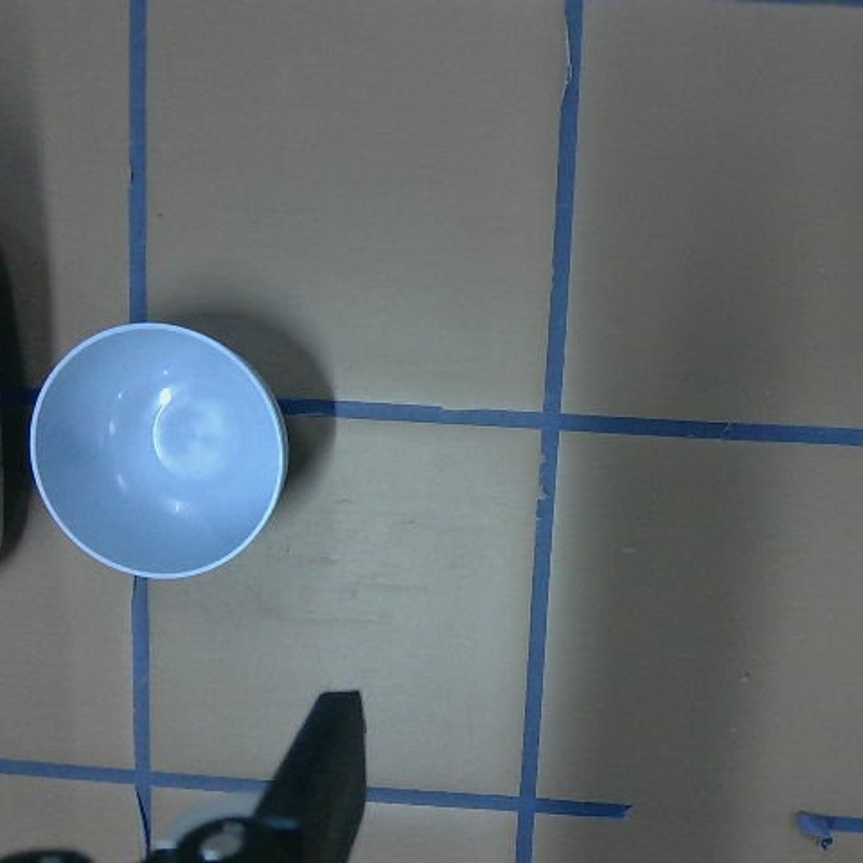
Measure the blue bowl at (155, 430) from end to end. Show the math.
Actual size: about 13.3 cm
Edge pixels: (40, 392), (272, 508)
Size in pixels = sqrt((272 - 40)^2 + (508 - 392)^2) = 259 px
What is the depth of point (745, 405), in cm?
48.0
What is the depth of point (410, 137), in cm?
46.7
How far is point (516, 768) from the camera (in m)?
0.52
